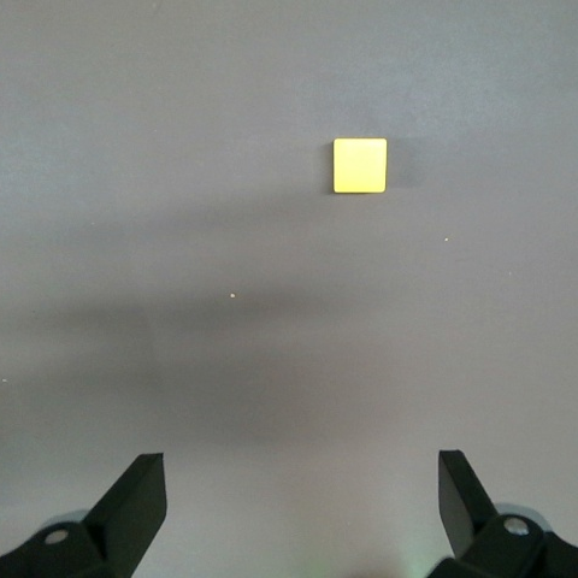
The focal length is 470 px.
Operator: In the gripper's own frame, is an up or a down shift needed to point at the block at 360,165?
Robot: Up.
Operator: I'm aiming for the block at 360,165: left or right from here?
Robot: Right.
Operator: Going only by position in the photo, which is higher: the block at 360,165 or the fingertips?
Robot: The block at 360,165.
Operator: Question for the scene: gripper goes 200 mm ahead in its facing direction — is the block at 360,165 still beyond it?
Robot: Yes.
